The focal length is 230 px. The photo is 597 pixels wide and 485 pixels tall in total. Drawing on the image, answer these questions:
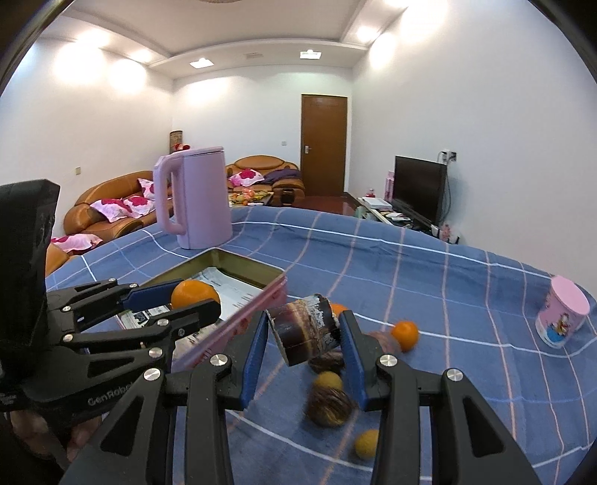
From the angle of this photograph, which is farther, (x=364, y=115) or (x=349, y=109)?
(x=349, y=109)

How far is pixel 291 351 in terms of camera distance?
0.102m

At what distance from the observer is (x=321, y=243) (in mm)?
437

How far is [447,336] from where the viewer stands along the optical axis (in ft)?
0.780

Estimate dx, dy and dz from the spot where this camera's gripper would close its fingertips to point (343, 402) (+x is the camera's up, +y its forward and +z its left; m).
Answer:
(-0.075, 0.018, -0.032)

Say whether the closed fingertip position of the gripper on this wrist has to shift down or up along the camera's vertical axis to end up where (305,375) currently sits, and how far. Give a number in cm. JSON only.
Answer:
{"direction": "down", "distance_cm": 8.0}

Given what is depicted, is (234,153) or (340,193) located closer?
(234,153)

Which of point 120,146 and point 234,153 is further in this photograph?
point 234,153

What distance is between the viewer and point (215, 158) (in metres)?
0.415

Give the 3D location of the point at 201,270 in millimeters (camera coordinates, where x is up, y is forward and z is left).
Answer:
(-22, 347, 161)

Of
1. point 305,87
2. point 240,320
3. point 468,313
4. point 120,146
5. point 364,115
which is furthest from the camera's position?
point 305,87

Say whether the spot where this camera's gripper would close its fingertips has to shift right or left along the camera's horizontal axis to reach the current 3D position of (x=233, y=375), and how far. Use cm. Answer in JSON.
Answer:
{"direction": "left", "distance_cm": 2.5}

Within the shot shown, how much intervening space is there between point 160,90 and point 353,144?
12.550 feet

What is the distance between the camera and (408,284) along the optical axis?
346 mm

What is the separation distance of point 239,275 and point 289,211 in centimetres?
21.3

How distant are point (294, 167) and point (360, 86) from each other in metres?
1.891

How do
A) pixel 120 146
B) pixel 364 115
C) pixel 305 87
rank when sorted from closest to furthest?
pixel 120 146
pixel 364 115
pixel 305 87

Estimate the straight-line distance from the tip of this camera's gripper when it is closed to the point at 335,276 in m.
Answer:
0.248

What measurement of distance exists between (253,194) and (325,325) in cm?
212.1

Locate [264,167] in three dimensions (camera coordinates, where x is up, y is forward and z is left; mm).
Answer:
(1529, 3677, 623)

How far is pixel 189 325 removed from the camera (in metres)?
0.123

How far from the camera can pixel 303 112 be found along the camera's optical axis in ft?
12.018

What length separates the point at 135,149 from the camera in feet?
8.510

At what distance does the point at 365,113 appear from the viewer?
9.785 ft

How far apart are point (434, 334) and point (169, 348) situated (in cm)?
28.5

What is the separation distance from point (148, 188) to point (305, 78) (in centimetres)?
335.1

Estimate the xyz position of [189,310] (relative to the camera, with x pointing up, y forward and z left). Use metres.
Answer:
(-0.034, 0.129, 0.070)
